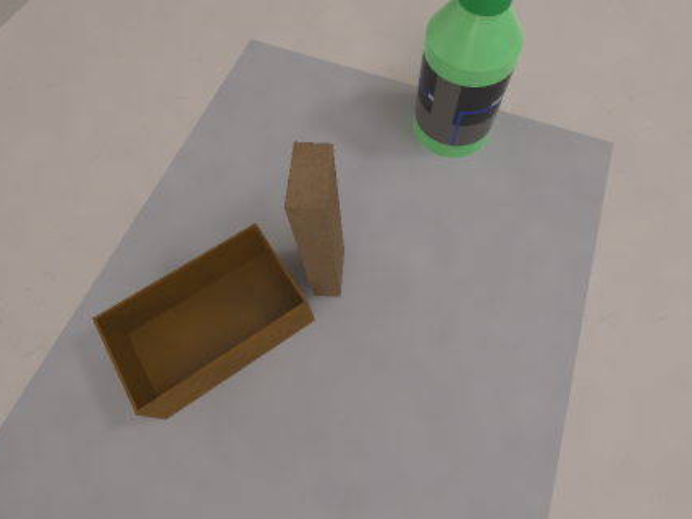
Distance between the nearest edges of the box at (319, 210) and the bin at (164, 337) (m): 0.008
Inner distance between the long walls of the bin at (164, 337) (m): 0.057
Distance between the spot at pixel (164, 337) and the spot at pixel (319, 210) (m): 0.163
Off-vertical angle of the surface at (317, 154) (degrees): 90
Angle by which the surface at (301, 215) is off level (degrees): 89
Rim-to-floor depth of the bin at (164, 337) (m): 0.038
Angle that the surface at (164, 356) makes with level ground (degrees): 0
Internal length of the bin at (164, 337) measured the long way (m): 0.098
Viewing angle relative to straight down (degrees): 21
